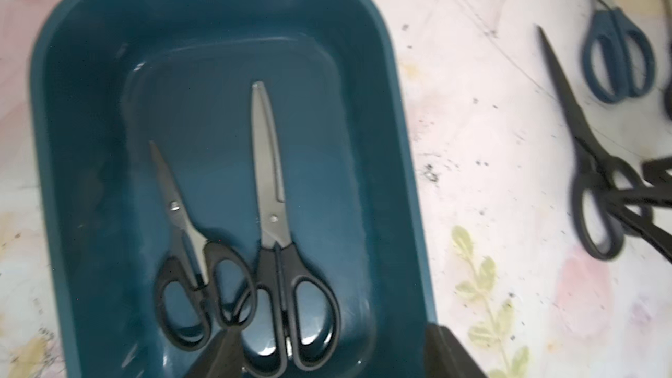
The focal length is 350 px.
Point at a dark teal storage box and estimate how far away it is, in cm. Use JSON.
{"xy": [387, 116], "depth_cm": 18.9}
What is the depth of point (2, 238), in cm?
20.1
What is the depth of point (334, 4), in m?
0.20
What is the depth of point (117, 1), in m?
0.17
